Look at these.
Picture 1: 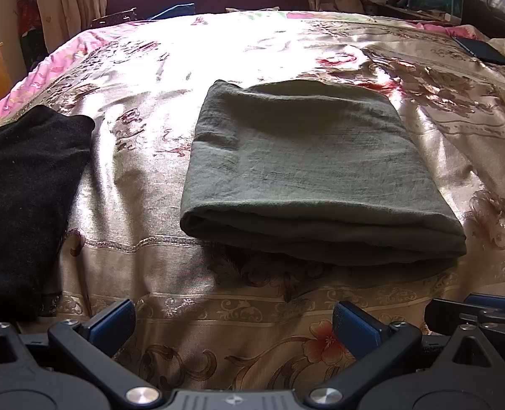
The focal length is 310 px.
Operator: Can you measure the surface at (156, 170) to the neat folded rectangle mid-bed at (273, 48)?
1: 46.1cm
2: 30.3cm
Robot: 1
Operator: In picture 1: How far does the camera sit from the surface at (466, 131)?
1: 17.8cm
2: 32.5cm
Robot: 2
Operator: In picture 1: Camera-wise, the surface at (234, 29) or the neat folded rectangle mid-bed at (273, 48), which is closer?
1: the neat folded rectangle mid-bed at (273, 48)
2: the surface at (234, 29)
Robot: 1
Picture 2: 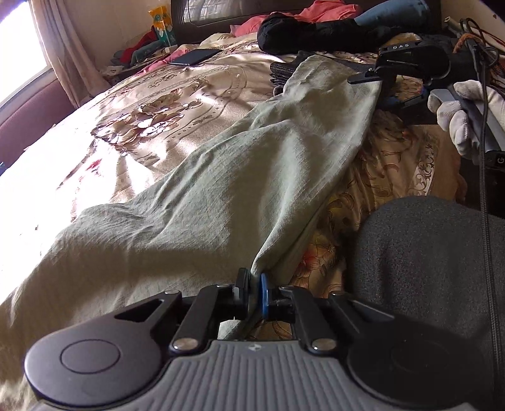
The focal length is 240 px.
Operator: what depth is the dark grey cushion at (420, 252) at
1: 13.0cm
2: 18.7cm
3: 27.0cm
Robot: 1
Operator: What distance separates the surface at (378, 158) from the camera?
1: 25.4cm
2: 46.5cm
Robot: 1
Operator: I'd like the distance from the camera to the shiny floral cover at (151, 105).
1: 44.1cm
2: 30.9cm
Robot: 1
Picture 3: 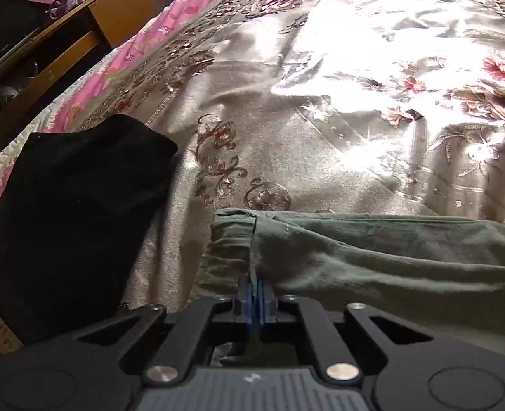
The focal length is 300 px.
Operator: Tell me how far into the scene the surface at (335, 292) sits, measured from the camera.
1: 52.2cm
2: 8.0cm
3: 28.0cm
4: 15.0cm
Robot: 4
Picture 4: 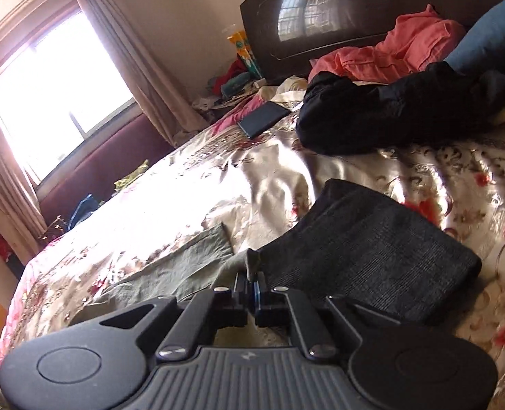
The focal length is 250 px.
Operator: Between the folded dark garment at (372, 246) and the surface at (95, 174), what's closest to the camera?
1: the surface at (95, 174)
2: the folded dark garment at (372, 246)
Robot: 2
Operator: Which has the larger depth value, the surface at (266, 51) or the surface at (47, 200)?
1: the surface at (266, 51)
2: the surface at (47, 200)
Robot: 2
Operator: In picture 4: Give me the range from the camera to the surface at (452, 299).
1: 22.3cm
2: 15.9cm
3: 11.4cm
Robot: 2
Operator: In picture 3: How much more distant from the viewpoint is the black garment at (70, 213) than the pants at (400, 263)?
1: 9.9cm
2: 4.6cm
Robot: 1
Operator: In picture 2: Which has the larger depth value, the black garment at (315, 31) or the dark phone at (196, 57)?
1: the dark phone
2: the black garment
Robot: 1
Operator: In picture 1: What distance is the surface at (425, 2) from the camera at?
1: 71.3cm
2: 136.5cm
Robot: 2
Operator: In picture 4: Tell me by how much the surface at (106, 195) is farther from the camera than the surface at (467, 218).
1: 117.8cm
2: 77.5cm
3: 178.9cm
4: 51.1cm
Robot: 3
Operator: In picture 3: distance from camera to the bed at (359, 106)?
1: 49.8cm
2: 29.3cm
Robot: 2
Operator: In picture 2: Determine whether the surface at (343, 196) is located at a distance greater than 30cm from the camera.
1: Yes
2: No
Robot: 2
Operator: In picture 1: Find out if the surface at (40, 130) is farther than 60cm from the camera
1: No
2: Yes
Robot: 1
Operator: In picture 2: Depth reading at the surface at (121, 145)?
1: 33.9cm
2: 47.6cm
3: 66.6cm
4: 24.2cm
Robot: 1
